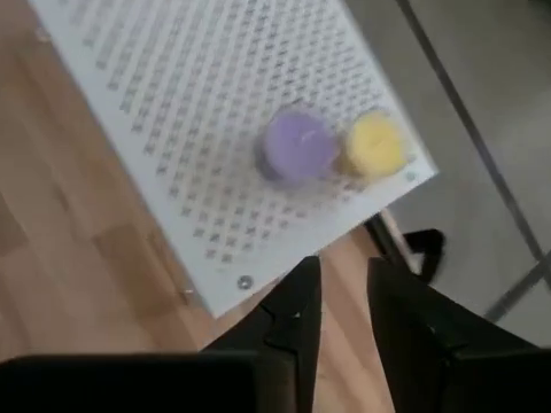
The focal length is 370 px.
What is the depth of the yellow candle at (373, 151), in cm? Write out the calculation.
Actual size ≈ 4.7 cm
Edge pixels: (361, 117), (382, 177)
Apparent size = √((382 − 361)² + (177 − 117)²) = 64 px
Depth = focal length × actual size ÷ apparent size = 370 × 4.7 ÷ 64 = 27.2 cm
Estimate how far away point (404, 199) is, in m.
1.68
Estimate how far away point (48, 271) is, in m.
0.34
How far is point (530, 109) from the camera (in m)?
2.23
